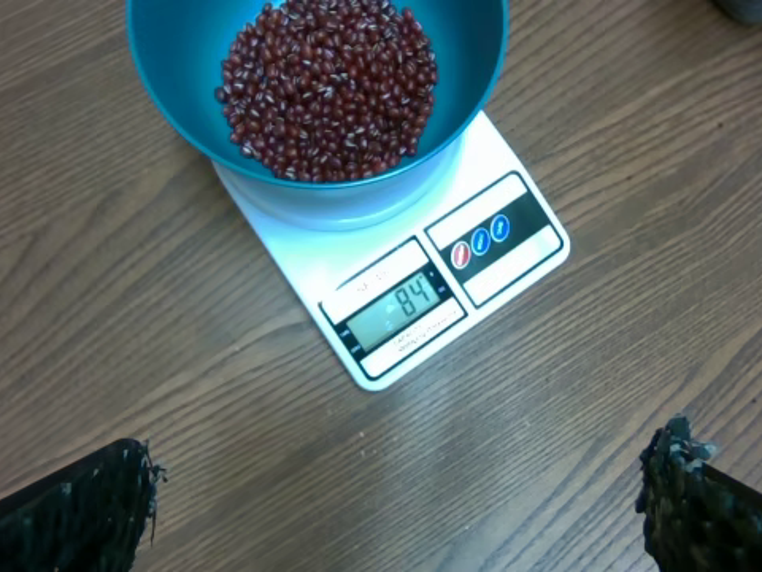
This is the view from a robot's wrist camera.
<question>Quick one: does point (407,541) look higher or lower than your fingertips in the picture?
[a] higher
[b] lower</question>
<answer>b</answer>
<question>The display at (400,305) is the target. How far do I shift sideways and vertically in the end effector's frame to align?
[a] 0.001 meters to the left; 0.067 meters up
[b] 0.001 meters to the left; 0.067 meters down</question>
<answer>b</answer>
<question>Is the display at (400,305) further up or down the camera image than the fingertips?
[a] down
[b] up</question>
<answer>b</answer>
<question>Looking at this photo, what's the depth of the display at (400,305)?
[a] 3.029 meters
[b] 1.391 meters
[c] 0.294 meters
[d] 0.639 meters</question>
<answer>c</answer>
